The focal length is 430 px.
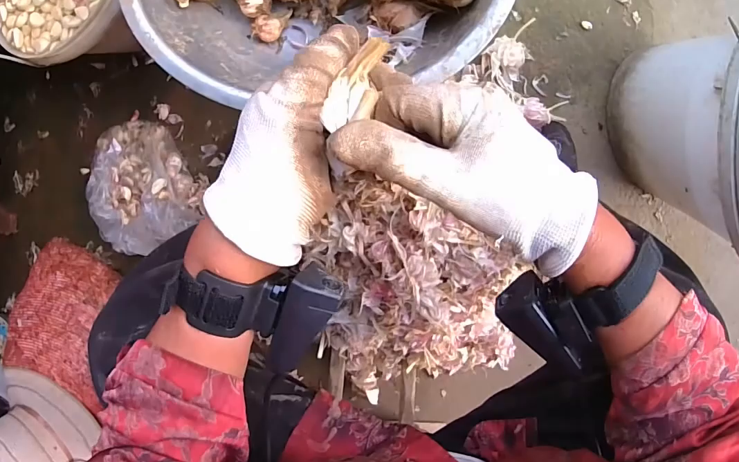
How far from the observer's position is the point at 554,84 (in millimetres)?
649

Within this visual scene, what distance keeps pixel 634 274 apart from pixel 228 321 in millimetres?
228

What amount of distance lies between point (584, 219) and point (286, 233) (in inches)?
6.18

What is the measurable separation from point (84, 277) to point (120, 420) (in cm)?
53.2

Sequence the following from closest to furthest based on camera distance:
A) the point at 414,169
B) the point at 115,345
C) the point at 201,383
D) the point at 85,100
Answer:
the point at 414,169, the point at 201,383, the point at 115,345, the point at 85,100

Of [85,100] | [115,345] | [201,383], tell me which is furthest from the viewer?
[85,100]

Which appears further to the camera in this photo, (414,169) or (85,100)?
(85,100)

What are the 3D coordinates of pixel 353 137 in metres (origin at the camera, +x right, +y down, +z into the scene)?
(-0.007, -0.043, 0.193)

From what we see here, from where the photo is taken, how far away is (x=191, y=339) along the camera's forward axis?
229 mm

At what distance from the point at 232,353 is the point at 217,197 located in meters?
0.102

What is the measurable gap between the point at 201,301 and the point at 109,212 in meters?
0.583

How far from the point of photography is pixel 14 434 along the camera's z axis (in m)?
0.474

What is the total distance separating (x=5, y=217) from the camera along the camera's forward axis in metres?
0.698

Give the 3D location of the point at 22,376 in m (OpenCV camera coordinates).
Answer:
(-0.612, 0.252, 0.537)

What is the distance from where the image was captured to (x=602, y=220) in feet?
0.683

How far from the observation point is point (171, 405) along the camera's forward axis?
0.224 meters

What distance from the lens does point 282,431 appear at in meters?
0.345

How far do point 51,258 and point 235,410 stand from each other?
25.00 inches

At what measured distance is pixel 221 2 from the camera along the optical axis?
1.146 ft

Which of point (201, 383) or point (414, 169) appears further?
point (201, 383)

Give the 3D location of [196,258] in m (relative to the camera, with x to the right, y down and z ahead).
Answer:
(-0.096, 0.015, 0.224)

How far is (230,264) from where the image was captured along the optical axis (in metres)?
0.220

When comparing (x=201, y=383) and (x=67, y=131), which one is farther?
(x=67, y=131)
